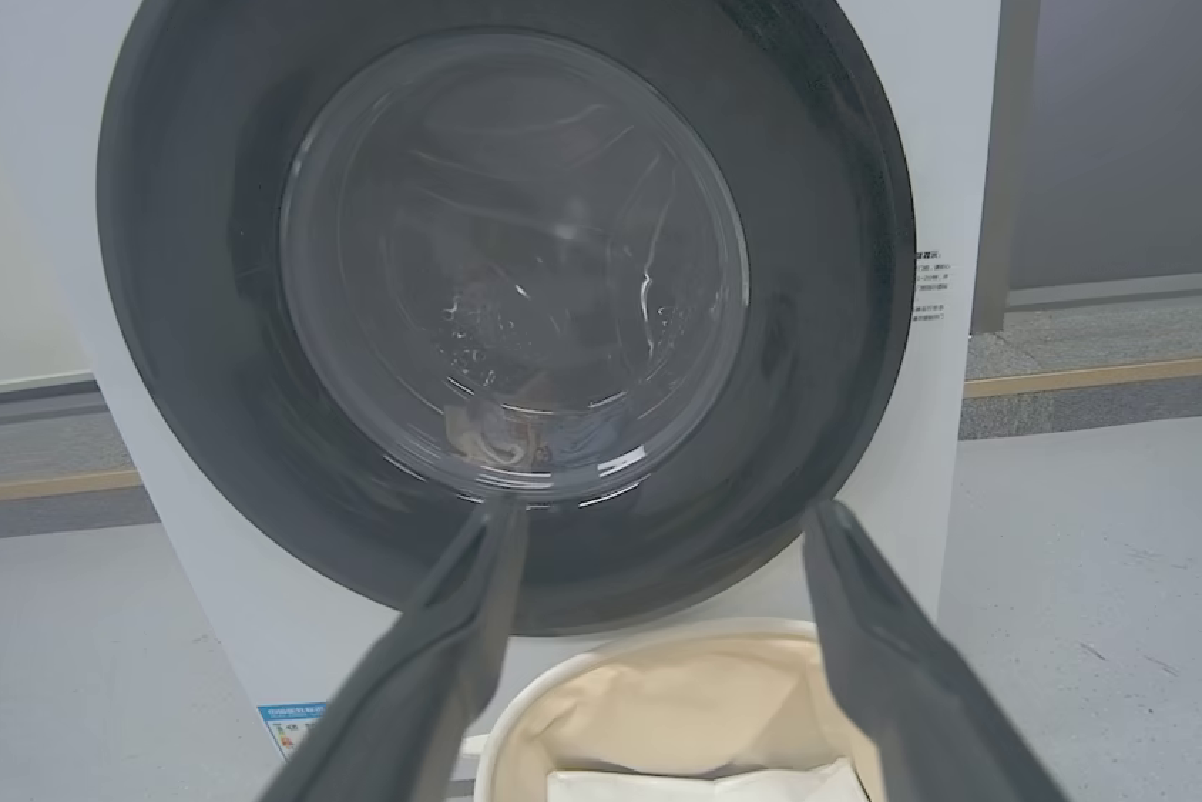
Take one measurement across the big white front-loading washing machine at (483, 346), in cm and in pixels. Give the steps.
Actual span ≈ 58.9 cm
Endpoints: (86, 346), (964, 346)
Span in pixels = 964 - 86 = 878 px
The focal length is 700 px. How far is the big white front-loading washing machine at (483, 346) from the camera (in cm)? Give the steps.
Depth = focal length * actual span / span in pixels = 700 * 58.9 / 878 = 47.0 cm
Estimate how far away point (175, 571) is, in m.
1.144
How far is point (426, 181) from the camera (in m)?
0.440
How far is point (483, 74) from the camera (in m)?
0.399
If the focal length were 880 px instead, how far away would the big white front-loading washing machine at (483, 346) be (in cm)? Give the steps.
Depth = focal length * actual span / span in pixels = 880 * 58.9 / 878 = 59.0 cm
